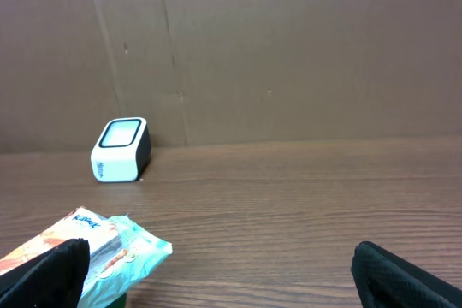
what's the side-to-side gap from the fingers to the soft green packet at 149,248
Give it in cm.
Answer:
Left 5.4 cm.
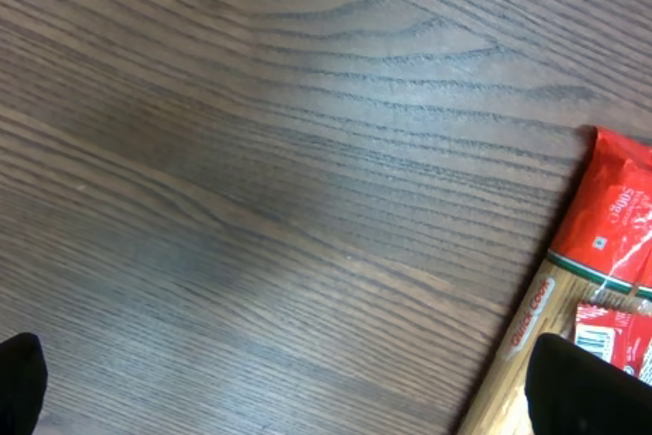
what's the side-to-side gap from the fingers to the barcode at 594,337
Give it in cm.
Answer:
Right 14.9 cm.
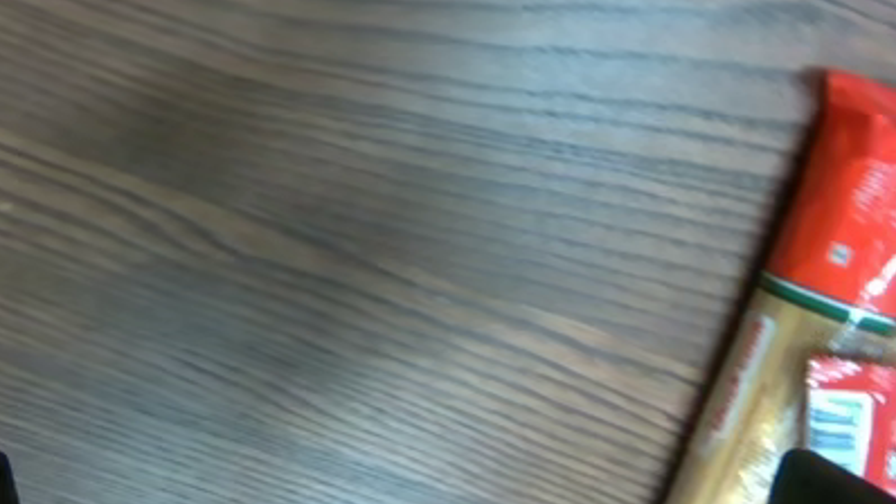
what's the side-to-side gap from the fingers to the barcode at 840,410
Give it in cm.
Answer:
Right 13.3 cm.
